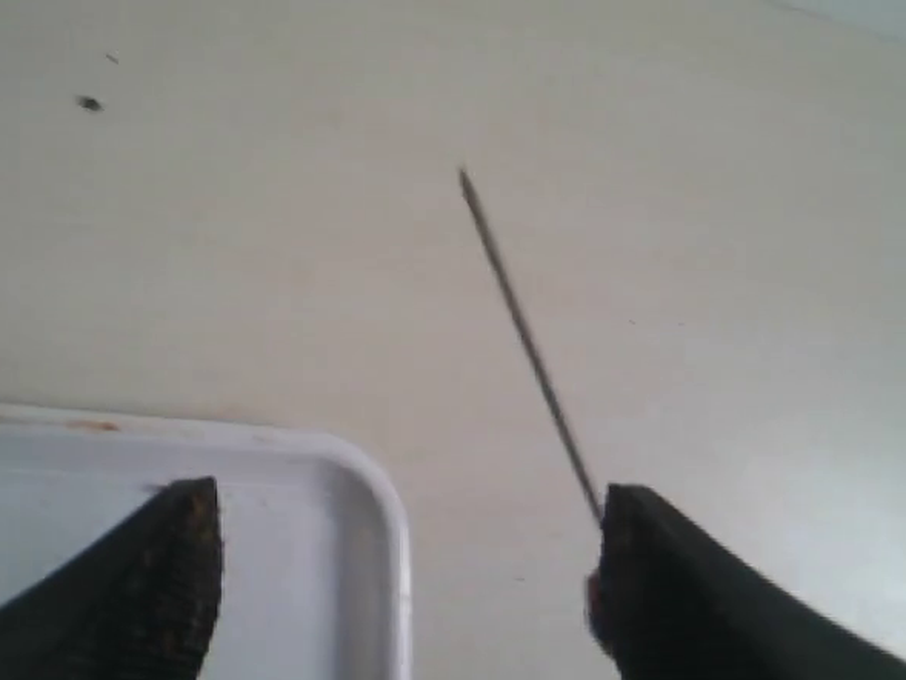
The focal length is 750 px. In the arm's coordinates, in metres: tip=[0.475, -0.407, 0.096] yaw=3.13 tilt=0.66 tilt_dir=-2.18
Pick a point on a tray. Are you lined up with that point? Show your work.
Tray: at (22, 483)
Going straight down, the gripper lands at: (260, 503)
Offset right in the image ≈ -0.063 m
Offset up in the image ≈ 0.007 m
Image right, in the arm's axes = (cos(yaw), sin(yaw)) = (cos(3.13), sin(3.13)) = (-1.000, 0.012)
Image up, in the arm's axes = (-sin(yaw), cos(yaw)) = (-0.012, -1.000)
Move = offset right × image right + offset up × image up = -0.063 × (-1.000, 0.012) + 0.007 × (-0.012, -1.000) = (0.063, -0.008) m
Goal = tip + move = (0.475, -0.407) + (0.063, -0.008) = (0.538, -0.415) m
Distance to move = √(0.063² + (-0.008)²) = 0.064 m
Lined up (within 0.02 m)? 0.064 ≥ 0.02, so no
